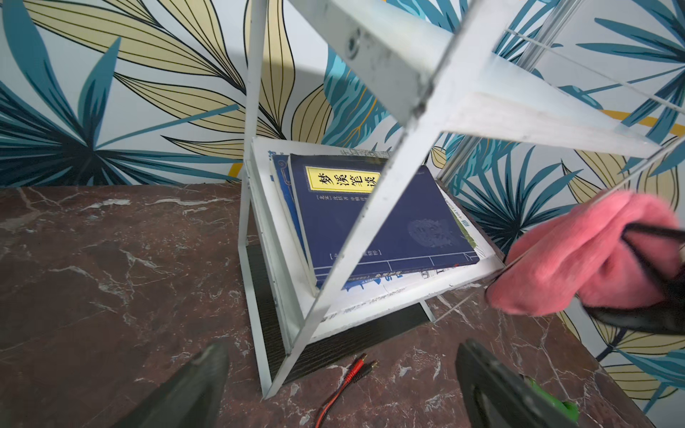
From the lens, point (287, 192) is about 9 in away.
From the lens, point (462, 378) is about 3 in away.
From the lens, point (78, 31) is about 11 in away.
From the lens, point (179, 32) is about 13 in away.
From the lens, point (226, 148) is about 18 in away.
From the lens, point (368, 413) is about 12 in away.
